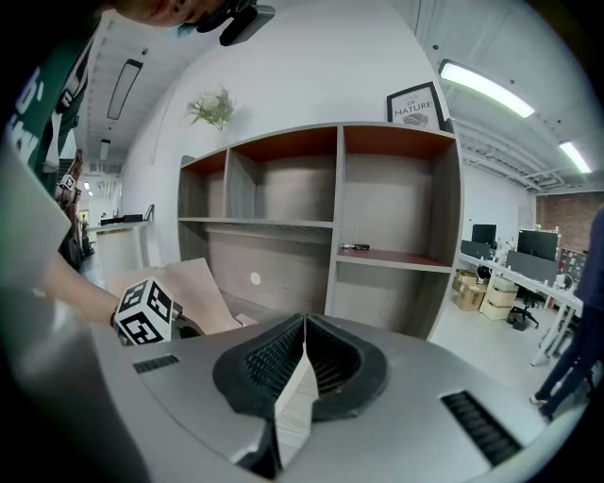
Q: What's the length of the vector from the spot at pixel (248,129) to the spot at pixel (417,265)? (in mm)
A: The spot at pixel (417,265) lies at a distance from the spot at pixel (248,129) of about 733 mm.
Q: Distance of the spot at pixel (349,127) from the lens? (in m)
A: Relative to the camera, the spot at pixel (349,127) sits at a depth of 0.25 m.
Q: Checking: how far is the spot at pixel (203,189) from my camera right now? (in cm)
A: In camera coordinates, the spot at pixel (203,189) has a depth of 57 cm.
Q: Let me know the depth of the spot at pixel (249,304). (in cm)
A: The spot at pixel (249,304) lies at roughly 56 cm from the camera.
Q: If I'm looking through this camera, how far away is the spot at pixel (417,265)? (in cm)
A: The distance between the lens and the spot at pixel (417,265) is 23 cm.
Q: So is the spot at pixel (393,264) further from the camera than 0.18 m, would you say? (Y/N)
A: Y.
